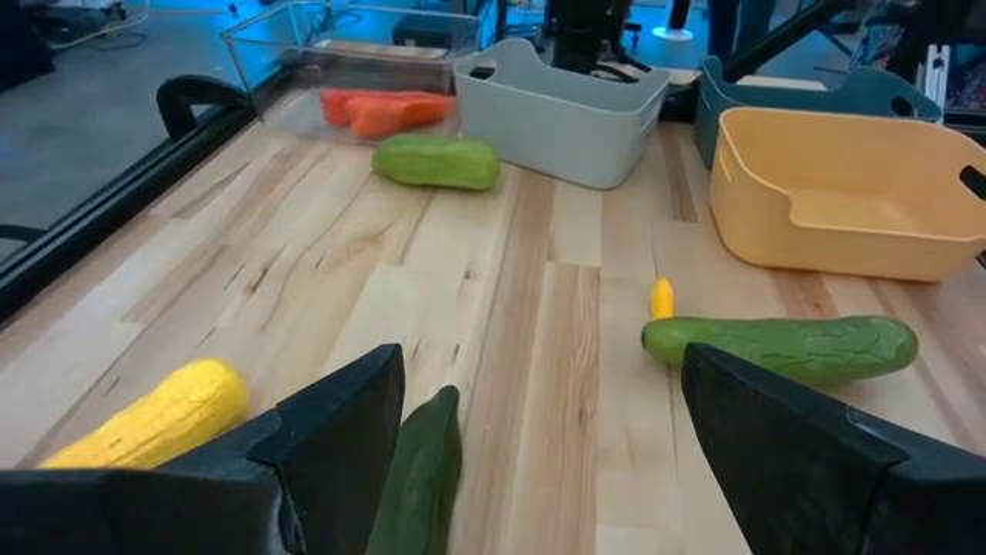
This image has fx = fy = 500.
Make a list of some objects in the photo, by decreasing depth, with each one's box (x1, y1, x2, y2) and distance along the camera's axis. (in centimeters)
1. gray plastic basket: [695, 57, 941, 168], 53.6 cm
2. orange carrot: [347, 97, 405, 139], 52.5 cm
3. yellow plastic basket: [710, 108, 986, 282], 47.3 cm
4. green zucchini: [373, 134, 499, 190], 45.9 cm
5. gray plastic basket: [453, 39, 670, 190], 45.0 cm
6. small yellow vegetable: [650, 278, 673, 319], 35.6 cm
7. dark green cucumber: [642, 316, 918, 385], 29.3 cm
8. small yellow vegetable: [40, 359, 250, 469], 25.8 cm
9. dark green cucumber: [367, 385, 462, 555], 22.3 cm

